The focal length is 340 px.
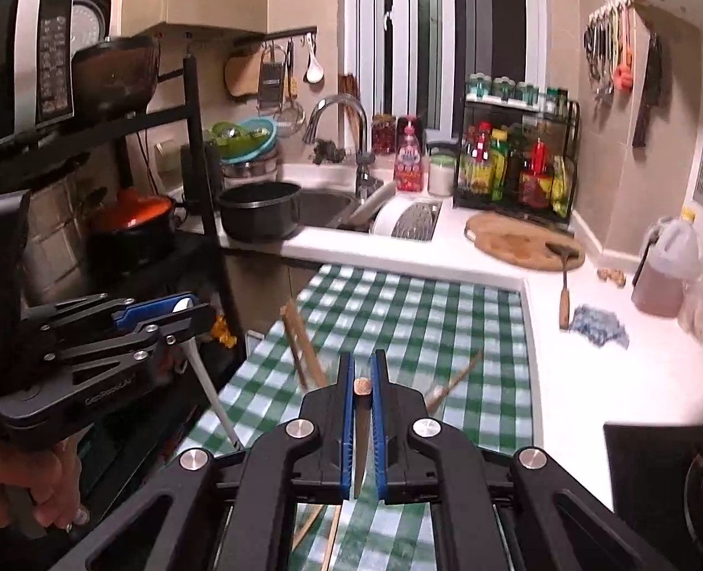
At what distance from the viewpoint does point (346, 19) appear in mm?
1038

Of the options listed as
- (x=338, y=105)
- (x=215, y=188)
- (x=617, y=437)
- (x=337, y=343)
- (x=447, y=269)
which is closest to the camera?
(x=617, y=437)

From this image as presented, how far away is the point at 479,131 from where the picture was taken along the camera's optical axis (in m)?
0.952

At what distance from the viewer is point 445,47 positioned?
1010 mm

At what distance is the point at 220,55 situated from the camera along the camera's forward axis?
1123 mm

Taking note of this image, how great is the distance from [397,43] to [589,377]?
4.168ft

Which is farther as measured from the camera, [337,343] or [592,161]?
[592,161]

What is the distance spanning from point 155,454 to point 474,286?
938 mm

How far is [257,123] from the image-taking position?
123.3 cm

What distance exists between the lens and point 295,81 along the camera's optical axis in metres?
1.162

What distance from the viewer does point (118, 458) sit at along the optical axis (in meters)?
0.666

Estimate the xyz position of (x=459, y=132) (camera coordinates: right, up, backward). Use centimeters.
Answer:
(38.0, 53.8, -108.0)

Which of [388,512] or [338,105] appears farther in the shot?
[338,105]

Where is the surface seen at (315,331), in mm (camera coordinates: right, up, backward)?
(-69, -87, -640)

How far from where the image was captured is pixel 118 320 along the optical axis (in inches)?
6.84

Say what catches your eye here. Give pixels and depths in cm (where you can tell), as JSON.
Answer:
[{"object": "spoon handle", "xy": [211, 394]}, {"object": "dark shelf rack", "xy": [122, 127], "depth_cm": 51.4}, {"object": "wooden chopstick", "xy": [360, 433]}]

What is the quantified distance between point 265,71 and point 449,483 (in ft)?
4.829

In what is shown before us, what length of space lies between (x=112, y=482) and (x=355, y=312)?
777mm
